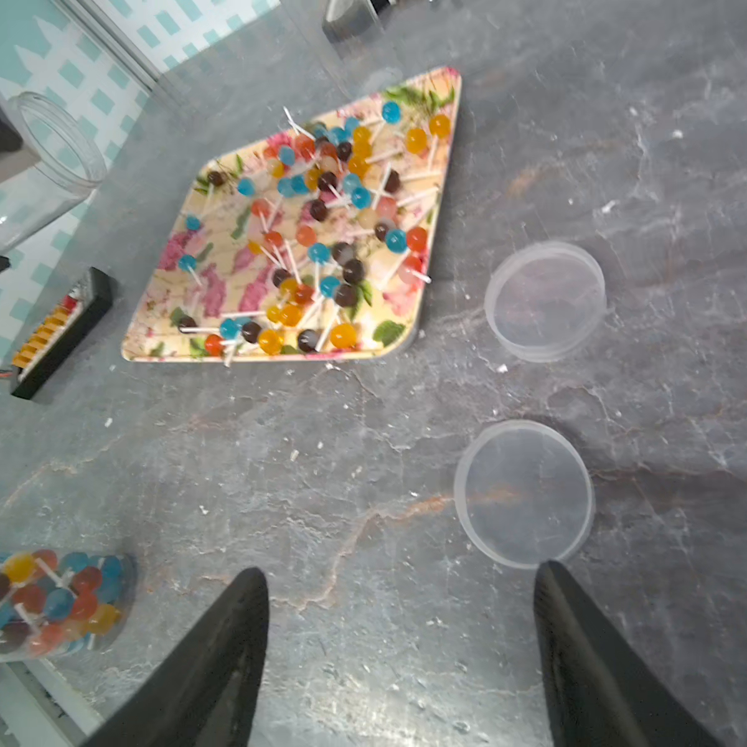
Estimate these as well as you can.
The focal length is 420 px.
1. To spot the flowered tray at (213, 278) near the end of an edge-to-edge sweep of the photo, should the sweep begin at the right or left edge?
right
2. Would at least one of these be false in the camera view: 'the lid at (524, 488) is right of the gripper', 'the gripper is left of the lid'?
no
